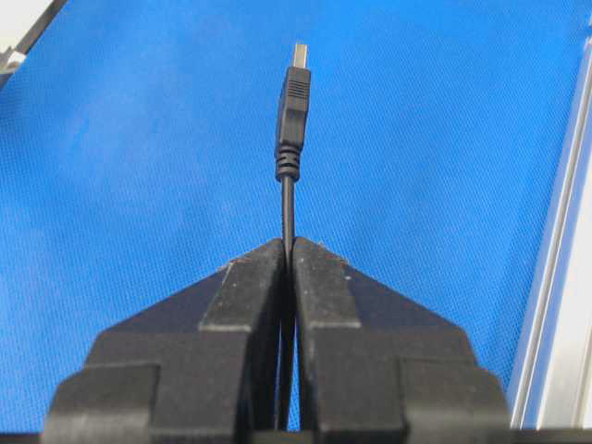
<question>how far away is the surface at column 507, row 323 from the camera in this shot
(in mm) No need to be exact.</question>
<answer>223</answer>
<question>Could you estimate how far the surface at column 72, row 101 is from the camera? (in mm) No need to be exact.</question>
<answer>253</answer>
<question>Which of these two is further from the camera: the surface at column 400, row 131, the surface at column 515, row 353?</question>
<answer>surface at column 400, row 131</answer>
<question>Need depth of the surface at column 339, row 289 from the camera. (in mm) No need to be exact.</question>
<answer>104</answer>
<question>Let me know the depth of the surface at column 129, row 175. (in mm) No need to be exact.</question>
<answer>241</answer>
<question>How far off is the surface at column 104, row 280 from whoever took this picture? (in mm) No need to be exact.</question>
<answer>222</answer>
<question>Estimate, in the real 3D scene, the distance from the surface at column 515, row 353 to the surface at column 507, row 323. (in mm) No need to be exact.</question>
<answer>12</answer>
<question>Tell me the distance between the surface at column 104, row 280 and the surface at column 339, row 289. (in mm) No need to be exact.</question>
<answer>142</answer>
